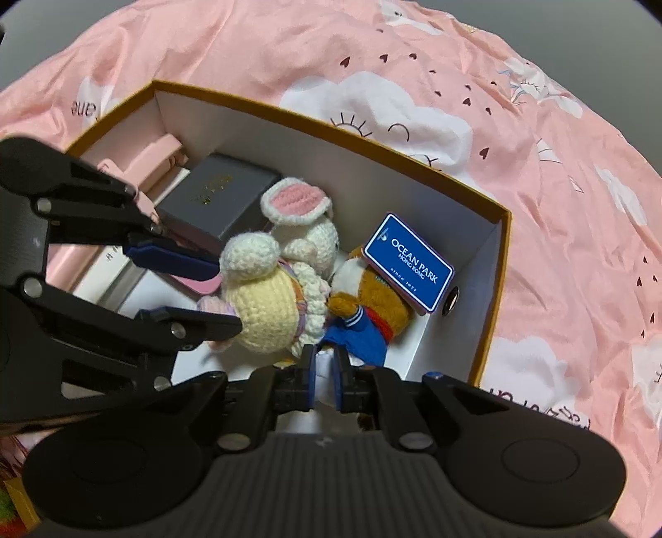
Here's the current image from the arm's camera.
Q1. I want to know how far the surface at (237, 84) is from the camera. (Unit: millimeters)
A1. Somewhere near 275 millimeters.

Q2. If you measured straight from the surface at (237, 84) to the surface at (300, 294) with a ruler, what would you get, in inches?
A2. Around 10 inches.

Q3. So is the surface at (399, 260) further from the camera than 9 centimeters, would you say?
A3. Yes.

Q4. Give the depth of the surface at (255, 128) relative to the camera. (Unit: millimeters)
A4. Its depth is about 199 millimeters.

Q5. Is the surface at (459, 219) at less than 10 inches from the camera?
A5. Yes.

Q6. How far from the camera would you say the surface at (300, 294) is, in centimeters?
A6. Close to 18 centimeters.

